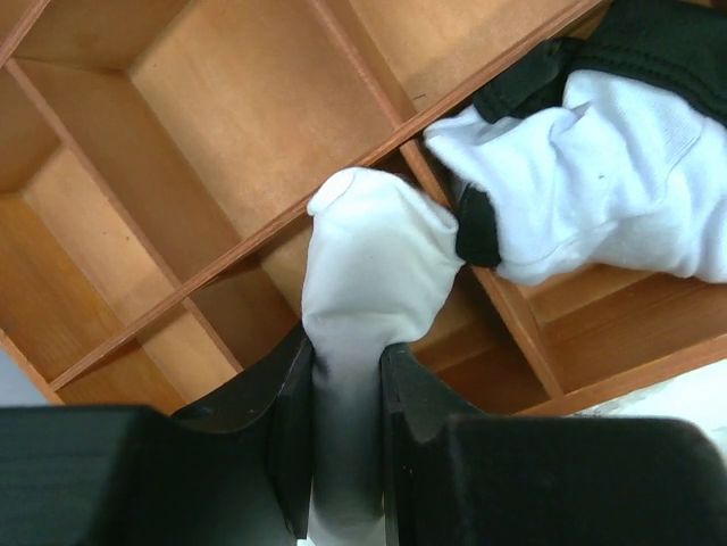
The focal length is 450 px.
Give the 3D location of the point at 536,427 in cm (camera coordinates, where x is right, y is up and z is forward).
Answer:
(1.3, -1.1, 3.3)

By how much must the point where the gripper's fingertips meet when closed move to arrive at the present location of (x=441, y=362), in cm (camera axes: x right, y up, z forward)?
(3.6, -1.5, 2.8)

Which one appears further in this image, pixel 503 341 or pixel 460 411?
pixel 503 341

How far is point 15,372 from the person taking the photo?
26.3cm

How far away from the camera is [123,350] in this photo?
0.206 metres

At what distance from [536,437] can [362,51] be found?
0.106 m

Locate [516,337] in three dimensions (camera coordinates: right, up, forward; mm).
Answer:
(40, -16, 119)

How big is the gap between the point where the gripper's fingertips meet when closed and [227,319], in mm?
41

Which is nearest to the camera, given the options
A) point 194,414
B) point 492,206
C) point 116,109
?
point 194,414

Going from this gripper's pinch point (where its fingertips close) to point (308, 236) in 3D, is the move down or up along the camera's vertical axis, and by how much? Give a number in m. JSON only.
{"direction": "up", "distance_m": 0.035}

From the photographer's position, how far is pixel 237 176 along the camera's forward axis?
172mm

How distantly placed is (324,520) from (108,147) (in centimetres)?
13.1

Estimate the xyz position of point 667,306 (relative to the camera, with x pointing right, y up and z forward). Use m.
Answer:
(0.087, -0.008, 0.127)

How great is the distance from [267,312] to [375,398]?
72 millimetres

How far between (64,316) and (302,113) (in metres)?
0.136

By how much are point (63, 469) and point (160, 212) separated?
0.429 feet

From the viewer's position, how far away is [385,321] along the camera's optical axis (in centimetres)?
11.5

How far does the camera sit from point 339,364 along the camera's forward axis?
11.3 cm

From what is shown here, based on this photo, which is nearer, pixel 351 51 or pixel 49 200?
pixel 351 51

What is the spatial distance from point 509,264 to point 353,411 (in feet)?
0.173

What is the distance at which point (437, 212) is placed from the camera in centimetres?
11.3

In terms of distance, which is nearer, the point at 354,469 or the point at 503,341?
the point at 354,469

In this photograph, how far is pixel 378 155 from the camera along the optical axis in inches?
4.34

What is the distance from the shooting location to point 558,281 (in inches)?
6.08

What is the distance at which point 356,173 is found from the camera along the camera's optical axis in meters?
0.112

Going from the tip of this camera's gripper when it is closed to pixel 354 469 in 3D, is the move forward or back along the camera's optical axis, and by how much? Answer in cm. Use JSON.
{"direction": "back", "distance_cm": 3.6}

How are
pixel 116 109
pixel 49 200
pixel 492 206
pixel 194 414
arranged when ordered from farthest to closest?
1. pixel 49 200
2. pixel 116 109
3. pixel 492 206
4. pixel 194 414
